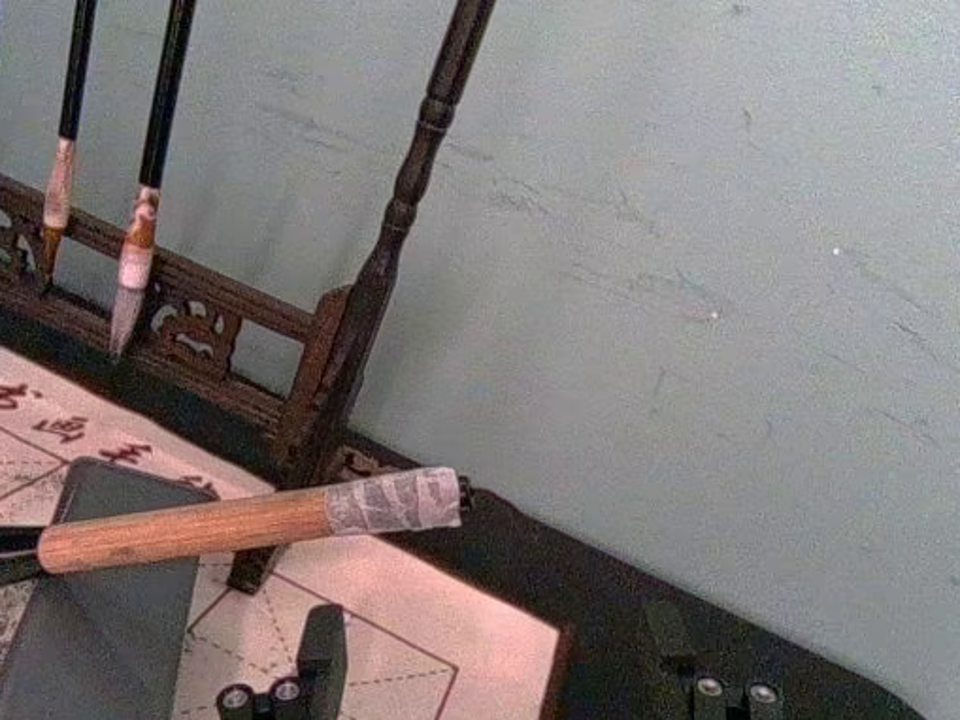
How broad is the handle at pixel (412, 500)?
0.013 metres
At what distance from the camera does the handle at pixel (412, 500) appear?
0.180 metres
